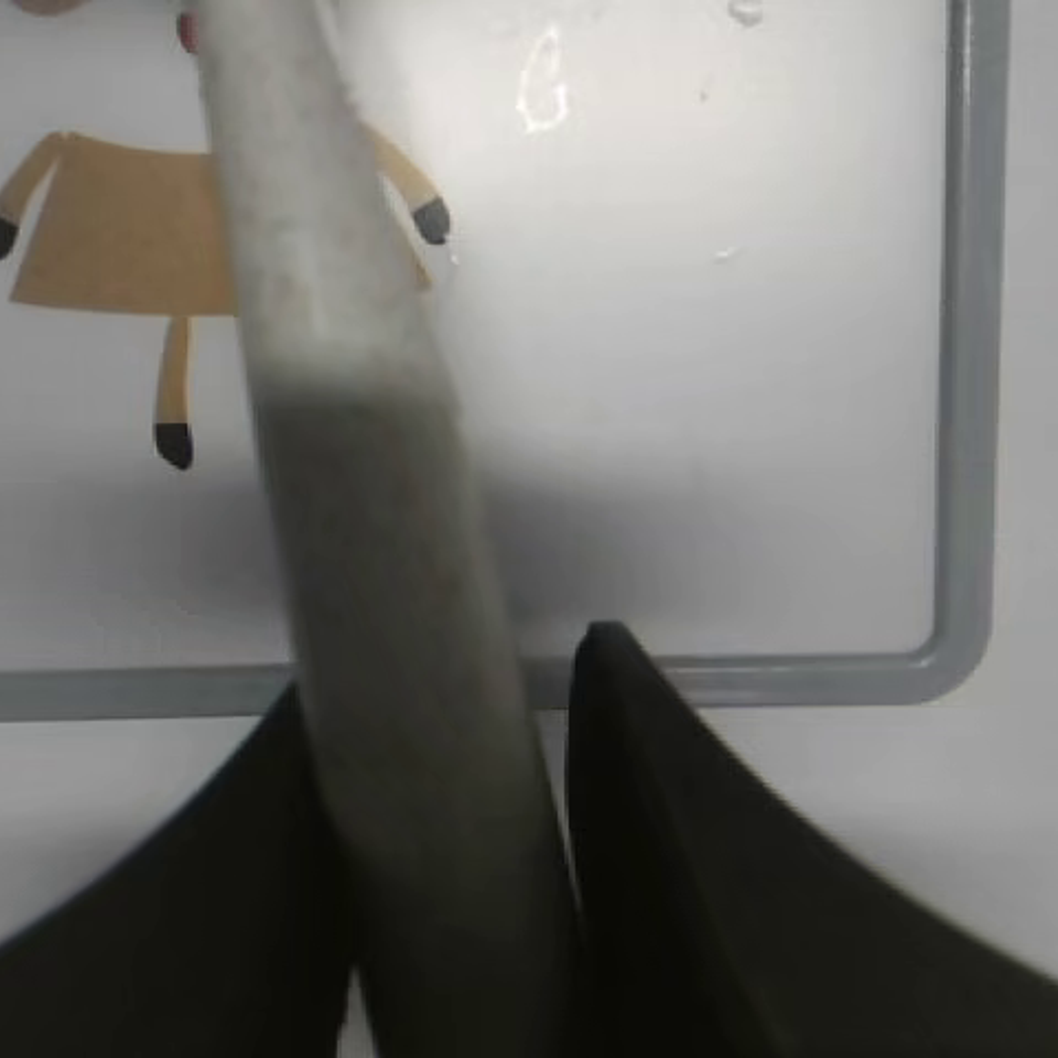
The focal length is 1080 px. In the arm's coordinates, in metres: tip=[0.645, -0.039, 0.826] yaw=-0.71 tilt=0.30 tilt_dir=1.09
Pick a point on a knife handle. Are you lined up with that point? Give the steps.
Knife handle: at (406, 664)
Spot straight below the gripper: (474, 715)
Offset right in the picture ≈ -0.004 m
Offset up in the picture ≈ 0.015 m
Picture right, in the arm's axes = (cos(yaw), sin(yaw)) = (cos(-0.71), sin(-0.71)) = (0.758, -0.652)
Picture up, in the arm's axes = (-sin(yaw), cos(yaw)) = (0.652, 0.758)
Move = offset right × picture right + offset up × picture up = -0.004 × (0.758, -0.652) + 0.015 × (0.652, 0.758) = (0.007, 0.014) m
Goal = tip + move = (0.645, -0.039) + (0.007, 0.014) = (0.652, -0.025) m
Length of the move = √(0.007² + 0.014²) = 0.016 m
Lined up (within 0.02 m)? 0.016 < 0.02, so yes
